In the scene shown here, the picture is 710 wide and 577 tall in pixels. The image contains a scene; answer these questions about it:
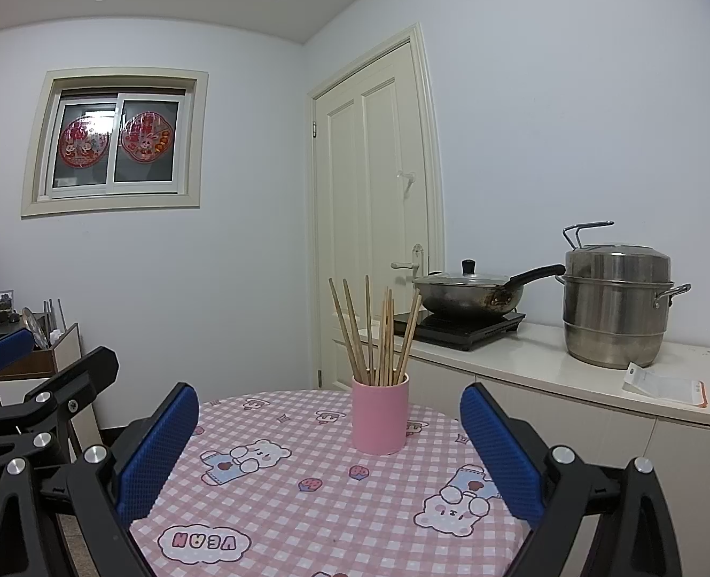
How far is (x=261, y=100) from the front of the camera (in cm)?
173.8

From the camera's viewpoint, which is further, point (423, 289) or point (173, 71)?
point (173, 71)

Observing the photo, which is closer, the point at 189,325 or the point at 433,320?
the point at 433,320

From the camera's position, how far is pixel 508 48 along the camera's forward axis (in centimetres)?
86.4

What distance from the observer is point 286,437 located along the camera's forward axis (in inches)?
18.25

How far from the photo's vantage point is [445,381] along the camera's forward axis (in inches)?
25.99

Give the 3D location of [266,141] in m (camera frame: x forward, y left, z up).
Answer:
(1.787, 0.511, 0.876)

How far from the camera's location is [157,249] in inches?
57.73

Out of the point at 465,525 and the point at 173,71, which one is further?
the point at 173,71

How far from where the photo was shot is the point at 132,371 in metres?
1.393

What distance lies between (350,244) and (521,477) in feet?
5.372

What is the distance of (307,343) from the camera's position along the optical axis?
6.691 ft

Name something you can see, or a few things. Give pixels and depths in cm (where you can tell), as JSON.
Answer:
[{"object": "closed door", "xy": [373, 210], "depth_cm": 151.8}, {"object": "white counter", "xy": [571, 370], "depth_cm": 51.8}, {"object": "wok", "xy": [469, 295], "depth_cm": 75.3}, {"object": "steel steamer pot", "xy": [616, 306]}]

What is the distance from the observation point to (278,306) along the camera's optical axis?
75.04 inches

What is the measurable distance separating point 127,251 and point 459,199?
5.046ft

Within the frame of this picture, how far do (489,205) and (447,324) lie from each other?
51.2 cm

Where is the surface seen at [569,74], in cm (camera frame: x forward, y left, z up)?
(72.4, -70.4, 67.5)

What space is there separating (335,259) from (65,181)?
62.68 inches
